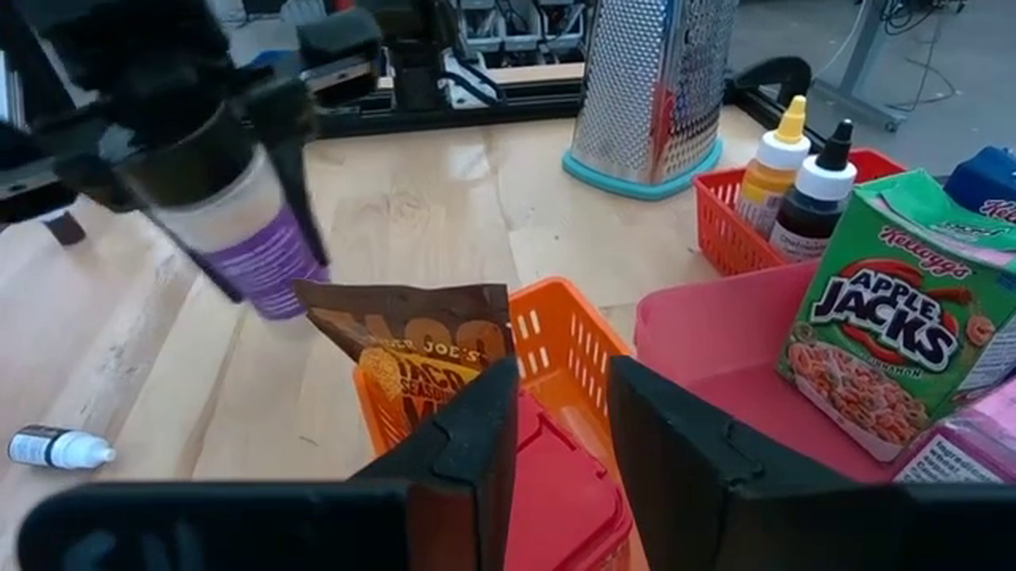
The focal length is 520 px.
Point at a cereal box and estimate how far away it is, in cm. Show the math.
Pixel: (889, 324)
Edge pixels: (857, 440), (967, 210)
Span in pixels = √((967 − 857)² + (440 − 210)²) = 255 px
Physical span ≈ 11.7 cm
Depth = focal length × physical span ÷ span in pixels = 520 × 11.7 ÷ 255 = 23.9 cm
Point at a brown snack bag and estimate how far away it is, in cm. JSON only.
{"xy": [404, 357], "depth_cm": 19.0}
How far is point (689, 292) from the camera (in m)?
0.255
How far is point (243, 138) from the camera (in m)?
0.197
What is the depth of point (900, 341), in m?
0.222
